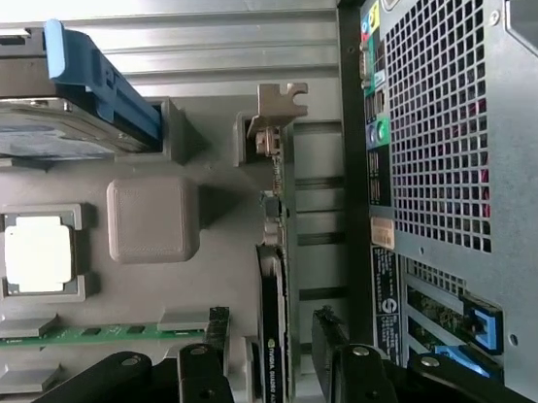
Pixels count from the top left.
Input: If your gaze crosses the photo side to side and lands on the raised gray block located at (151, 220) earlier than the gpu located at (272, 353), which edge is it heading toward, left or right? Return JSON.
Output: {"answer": "right"}
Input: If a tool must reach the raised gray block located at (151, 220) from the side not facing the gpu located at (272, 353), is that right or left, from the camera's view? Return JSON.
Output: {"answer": "left"}
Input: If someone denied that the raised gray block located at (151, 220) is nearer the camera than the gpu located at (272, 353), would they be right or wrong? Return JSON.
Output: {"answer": "wrong"}
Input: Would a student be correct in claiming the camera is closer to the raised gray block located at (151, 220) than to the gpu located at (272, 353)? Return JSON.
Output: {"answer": "yes"}
